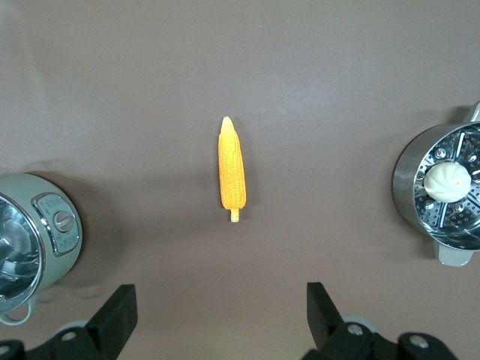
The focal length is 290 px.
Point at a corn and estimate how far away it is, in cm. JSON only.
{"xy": [230, 161], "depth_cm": 54.6}
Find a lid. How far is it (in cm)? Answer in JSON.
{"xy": [20, 254], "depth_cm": 57.9}
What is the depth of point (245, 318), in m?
0.649
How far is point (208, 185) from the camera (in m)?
0.604
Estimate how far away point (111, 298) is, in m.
0.137
